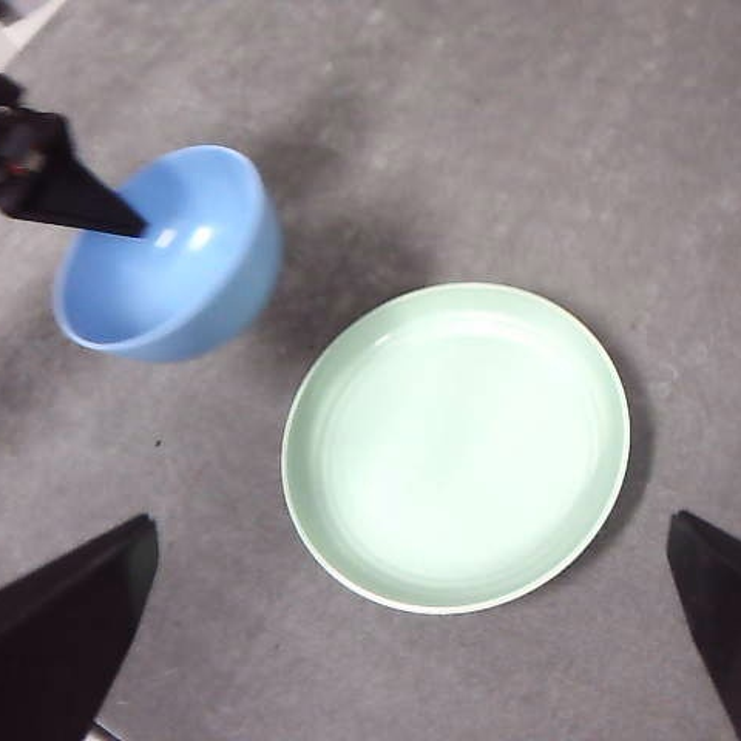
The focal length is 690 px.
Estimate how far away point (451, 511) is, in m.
0.394
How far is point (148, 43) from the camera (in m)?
0.718
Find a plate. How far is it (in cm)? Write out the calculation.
Location: (457, 442)
Edge pixels: (281, 449), (629, 449)
Apparent span = 629 - 281 = 348 px
True span ≈ 19.9 cm
Depth = focal length × true span / apparent span = 690 × 19.9 / 348 = 39.5 cm
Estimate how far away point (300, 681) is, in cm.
37.4
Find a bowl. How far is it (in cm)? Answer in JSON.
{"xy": [176, 255], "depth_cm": 43.4}
